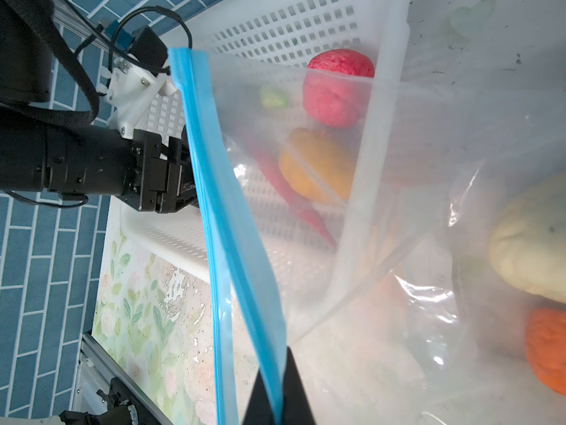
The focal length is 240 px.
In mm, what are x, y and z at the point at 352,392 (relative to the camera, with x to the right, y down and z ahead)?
(73, 178, 249)

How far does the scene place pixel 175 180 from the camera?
20.2cm

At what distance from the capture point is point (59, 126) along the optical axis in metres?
0.16

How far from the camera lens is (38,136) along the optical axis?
15.3 centimetres

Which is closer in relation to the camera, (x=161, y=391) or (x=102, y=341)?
(x=161, y=391)

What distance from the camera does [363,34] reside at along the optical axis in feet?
0.77

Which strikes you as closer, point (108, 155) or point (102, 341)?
point (108, 155)

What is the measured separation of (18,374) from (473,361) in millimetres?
874

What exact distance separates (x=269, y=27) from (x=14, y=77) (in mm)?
220

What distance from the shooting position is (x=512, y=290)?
196 millimetres

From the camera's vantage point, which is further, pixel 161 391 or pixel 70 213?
pixel 70 213

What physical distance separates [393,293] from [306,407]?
8.06 inches

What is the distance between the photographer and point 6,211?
0.49m

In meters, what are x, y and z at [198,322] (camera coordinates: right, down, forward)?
(-0.141, 0.172, 0.387)

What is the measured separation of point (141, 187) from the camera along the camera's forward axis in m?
0.19

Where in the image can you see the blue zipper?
(219, 220)

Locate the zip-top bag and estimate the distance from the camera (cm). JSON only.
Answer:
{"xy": [407, 294], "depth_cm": 23.3}

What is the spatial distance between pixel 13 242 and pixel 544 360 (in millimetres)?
848

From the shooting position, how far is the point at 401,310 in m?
0.23
